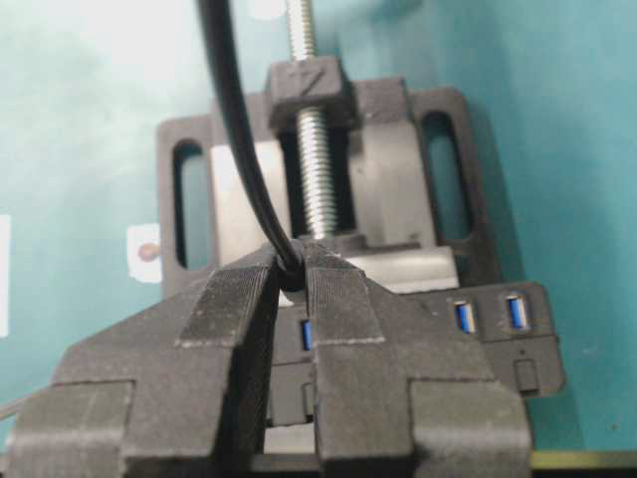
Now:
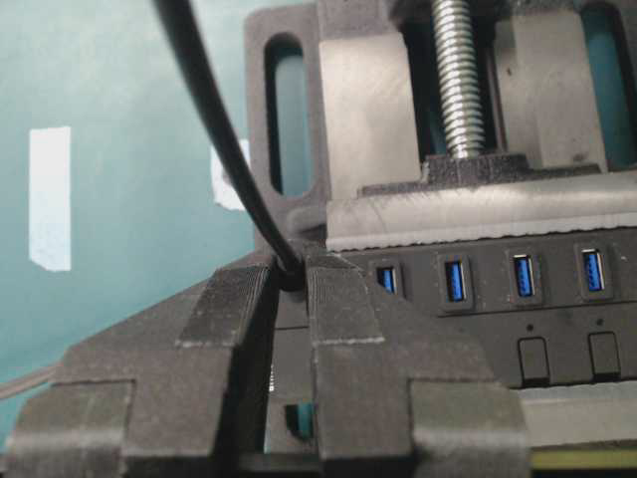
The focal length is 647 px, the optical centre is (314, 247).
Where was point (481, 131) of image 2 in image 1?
[334, 218]
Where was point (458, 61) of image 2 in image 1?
[317, 163]
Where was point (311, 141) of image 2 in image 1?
[209, 225]
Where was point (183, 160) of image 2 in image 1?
[105, 242]
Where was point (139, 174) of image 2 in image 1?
[68, 254]
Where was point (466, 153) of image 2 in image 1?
[322, 235]
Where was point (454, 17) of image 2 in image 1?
[314, 130]
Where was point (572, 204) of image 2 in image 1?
[397, 273]
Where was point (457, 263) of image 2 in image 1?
[310, 321]
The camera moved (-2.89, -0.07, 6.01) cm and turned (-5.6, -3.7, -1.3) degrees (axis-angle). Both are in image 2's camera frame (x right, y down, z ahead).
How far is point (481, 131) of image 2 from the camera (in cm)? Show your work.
Same point in image 1: (334, 218)
Lens distortion: small
Corrected for the turn = (334, 218) rotated by (5.6, 3.7, 1.3) degrees = (378, 155)
Parallax in x = 378 - 481 = -103 px
Pixels from centre = 378 - 314 = 64 px
Depth = (focal length * move right - pixels from centre * move ahead) / parallax = (647 * (-2.89) - 64 * 6.01) / (-103) = (-1869.83 - 384.64) / (-103) = -2254.47 / (-103) = 21.9 cm
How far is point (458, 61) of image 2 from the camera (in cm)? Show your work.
Same point in image 1: (317, 163)
Lens distortion: small
Corrected for the turn = (317, 163) rotated by (5.6, 3.7, 1.3) degrees = (362, 98)
Parallax in x = 362 - 458 = -96 px
Pixels from centre = 362 - 314 = 48 px
Depth = (focal length * move right - pixels from centre * move ahead) / parallax = (647 * (-2.89) - 48 * 6.01) / (-96) = (-1869.83 - 288.48) / (-96) = -2158.31 / (-96) = 22.5 cm
